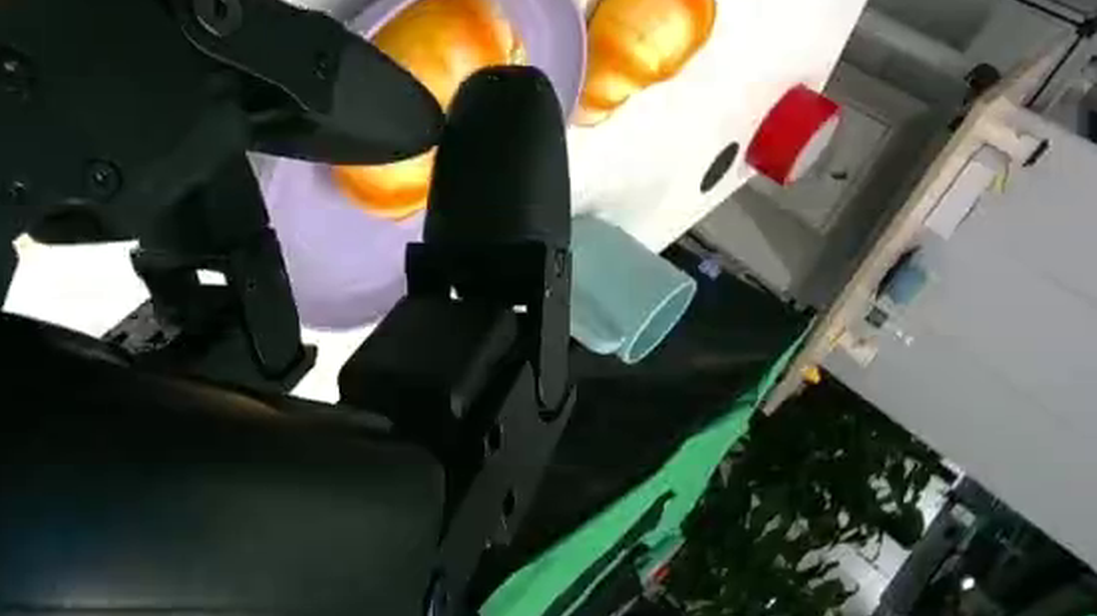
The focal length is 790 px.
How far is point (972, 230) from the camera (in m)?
2.023
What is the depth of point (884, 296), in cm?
227.0
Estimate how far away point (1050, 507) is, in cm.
250.0
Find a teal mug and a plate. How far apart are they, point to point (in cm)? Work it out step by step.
Teal mug: at (619, 304), depth ≈ 54.4 cm
Plate: at (549, 16), depth ≈ 37.1 cm
Difference in the image plane ≈ 15.7 cm
Depth difference = 54.4 − 37.1 = 17.3 cm
Straight-line distance = √(difference in the image plane² + depth difference²) = √(15.7² + 17.3²) = 23.4 cm
